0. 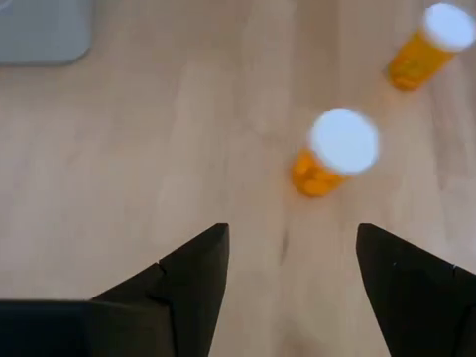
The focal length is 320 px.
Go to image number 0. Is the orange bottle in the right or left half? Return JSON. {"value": "right"}
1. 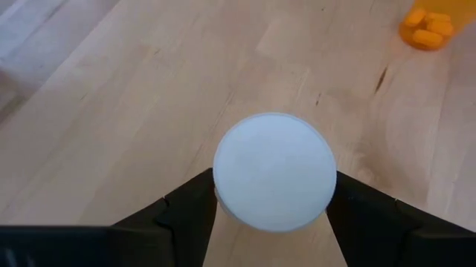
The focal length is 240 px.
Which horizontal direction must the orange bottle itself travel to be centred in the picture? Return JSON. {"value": "left"}
